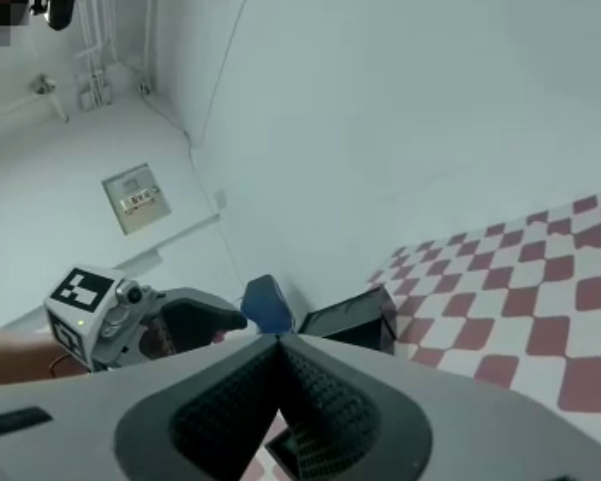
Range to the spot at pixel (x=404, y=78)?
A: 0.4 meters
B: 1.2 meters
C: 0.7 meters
C: 0.7 meters
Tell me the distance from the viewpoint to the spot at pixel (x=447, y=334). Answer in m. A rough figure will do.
0.5 meters
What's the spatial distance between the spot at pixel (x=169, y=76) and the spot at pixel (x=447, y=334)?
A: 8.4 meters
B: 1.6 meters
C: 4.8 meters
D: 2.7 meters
D: 2.7 meters
